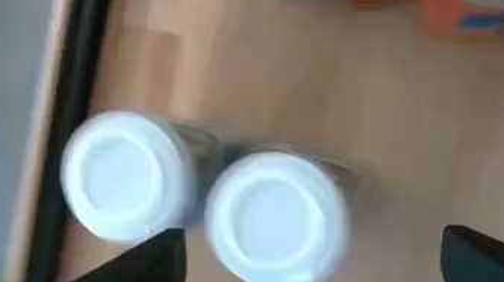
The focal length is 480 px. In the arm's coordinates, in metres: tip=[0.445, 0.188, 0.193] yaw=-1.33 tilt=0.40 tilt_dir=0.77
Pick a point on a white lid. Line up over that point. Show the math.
White lid: at (278, 208)
Going straight down, the gripper lands at: (327, 223)
Gap right in the image ≈ -0.015 m
Gap up in the image ≈ 0.005 m
Image right, in the arm's axes = (cos(yaw), sin(yaw)) = (cos(-1.33), sin(-1.33)) = (0.238, -0.971)
Image up, in the arm's axes = (-sin(yaw), cos(yaw)) = (0.971, 0.238)
Move = gap right * image right + gap up * image up = -0.015 * (0.238, -0.971) + 0.005 * (0.971, 0.238) = (0.001, 0.016) m
New position = tip + move = (0.445, 0.188) + (0.001, 0.016) = (0.446, 0.204) m
Distance to move = sqrt(0.001^2 + 0.016^2) = 0.016 m
Already lined up (within 0.02 m)? 0.016 < 0.02, so yes
